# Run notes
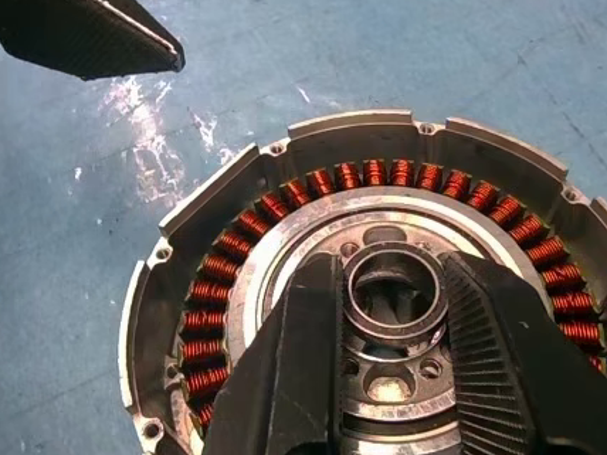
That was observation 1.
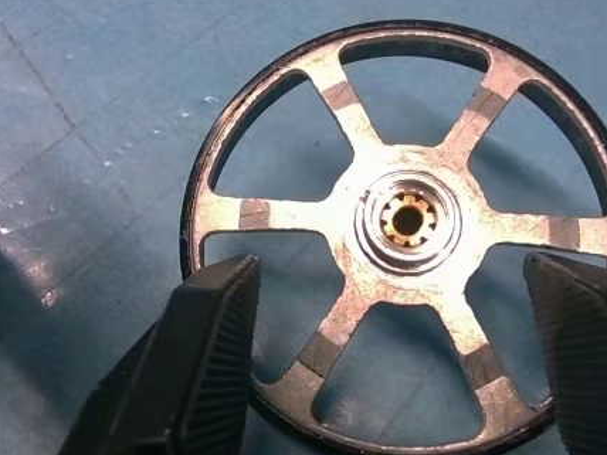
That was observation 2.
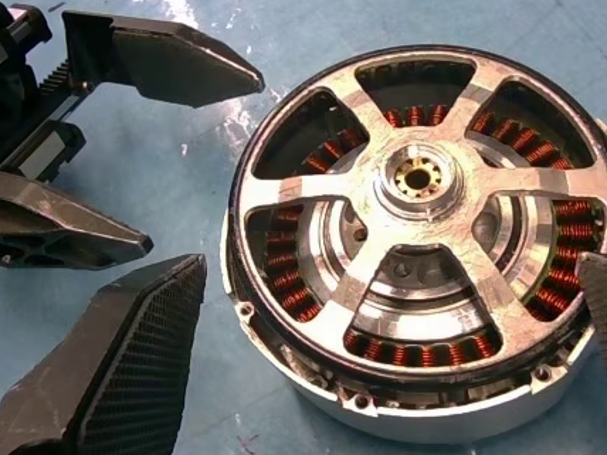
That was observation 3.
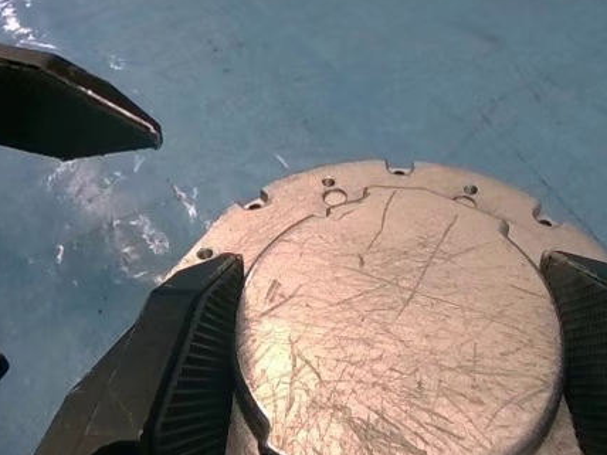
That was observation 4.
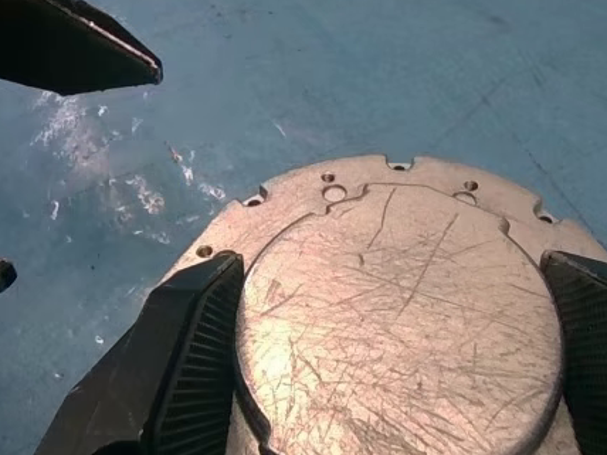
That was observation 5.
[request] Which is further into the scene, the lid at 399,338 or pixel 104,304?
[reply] Pixel 104,304
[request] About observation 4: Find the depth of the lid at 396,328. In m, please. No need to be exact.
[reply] 0.09 metres
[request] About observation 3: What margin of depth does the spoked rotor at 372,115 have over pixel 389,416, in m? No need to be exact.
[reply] 0.02 metres
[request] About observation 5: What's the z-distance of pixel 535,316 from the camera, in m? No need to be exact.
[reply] 0.09 metres
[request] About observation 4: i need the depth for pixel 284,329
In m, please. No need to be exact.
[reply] 0.09 metres
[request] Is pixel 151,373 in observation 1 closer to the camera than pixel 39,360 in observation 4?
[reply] Yes
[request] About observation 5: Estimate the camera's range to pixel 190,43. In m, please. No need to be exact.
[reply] 0.23 metres
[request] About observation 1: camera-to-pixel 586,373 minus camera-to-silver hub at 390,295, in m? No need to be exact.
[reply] -0.05 metres
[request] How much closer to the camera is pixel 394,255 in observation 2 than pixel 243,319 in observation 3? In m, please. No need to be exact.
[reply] 0.02 metres
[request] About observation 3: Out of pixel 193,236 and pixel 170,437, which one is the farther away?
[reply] Pixel 193,236
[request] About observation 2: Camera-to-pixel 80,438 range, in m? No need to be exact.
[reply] 0.06 metres
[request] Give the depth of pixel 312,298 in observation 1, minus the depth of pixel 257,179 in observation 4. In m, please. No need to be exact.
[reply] -0.12 metres
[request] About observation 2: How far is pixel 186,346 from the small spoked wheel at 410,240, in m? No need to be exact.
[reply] 0.05 metres
